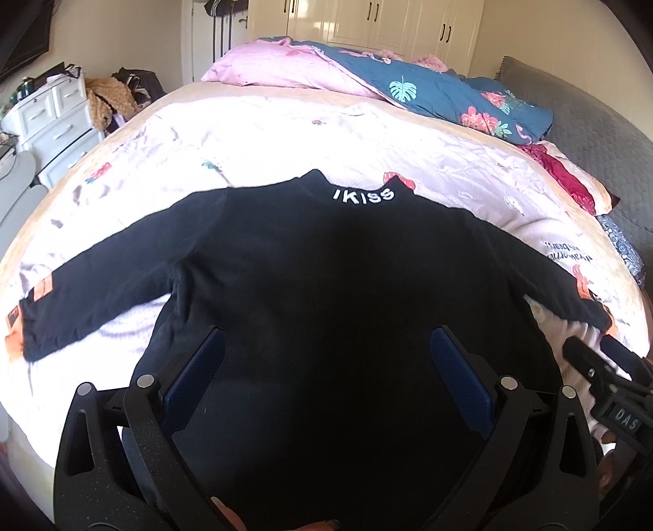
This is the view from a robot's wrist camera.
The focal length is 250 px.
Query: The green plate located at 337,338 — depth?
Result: I can't spot any green plate.
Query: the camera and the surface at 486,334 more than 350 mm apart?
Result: nope
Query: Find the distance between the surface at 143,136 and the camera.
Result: I'd say 448 mm.
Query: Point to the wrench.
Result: I'd need a view that shows the wrench, and this one doesn't.
